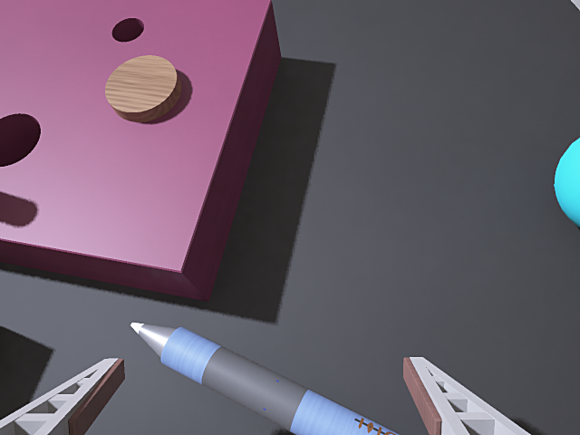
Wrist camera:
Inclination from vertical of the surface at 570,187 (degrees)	12
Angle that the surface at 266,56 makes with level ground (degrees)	90
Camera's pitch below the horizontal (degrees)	63
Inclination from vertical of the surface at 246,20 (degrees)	90
